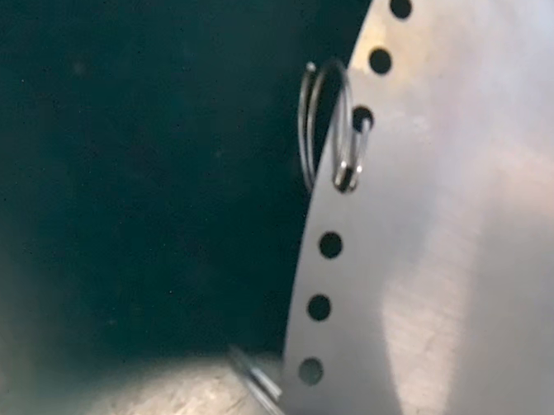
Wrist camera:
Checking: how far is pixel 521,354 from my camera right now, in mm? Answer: I'd say 100 millimetres.
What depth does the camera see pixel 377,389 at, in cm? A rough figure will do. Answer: Somewhere near 10 centimetres.
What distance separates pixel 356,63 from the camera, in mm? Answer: The depth is 90 millimetres.
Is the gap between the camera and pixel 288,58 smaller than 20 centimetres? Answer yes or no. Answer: Yes.
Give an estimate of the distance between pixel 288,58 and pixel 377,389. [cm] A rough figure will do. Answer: About 6 centimetres.
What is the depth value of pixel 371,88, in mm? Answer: 90 millimetres.
